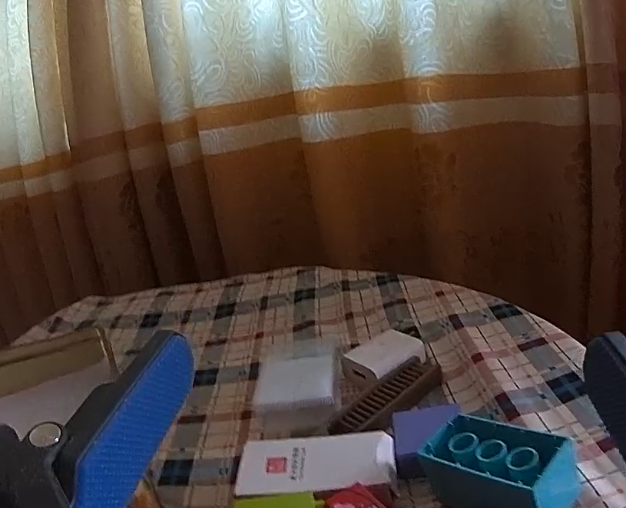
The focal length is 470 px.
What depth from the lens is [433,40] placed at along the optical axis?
474 millimetres

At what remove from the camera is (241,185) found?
2.124ft

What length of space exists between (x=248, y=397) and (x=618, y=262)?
1.381 feet

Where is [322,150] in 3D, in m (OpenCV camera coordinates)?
(0.011, -0.127, 0.570)

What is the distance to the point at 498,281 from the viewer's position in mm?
580

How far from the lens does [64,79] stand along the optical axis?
68.7 centimetres

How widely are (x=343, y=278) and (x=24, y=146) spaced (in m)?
0.724

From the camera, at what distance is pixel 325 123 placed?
557mm

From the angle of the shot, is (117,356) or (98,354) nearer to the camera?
(98,354)

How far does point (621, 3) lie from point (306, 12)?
36.9 centimetres

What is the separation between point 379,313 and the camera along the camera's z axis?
0.396m

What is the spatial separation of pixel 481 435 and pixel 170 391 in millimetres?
151

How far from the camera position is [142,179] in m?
0.716

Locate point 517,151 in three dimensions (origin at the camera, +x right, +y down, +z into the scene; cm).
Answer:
(25.1, -12.4, 53.4)

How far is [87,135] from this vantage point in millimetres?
679

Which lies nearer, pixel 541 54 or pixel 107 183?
pixel 541 54

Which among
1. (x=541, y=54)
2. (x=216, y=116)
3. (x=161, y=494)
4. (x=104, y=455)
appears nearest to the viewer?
(x=104, y=455)
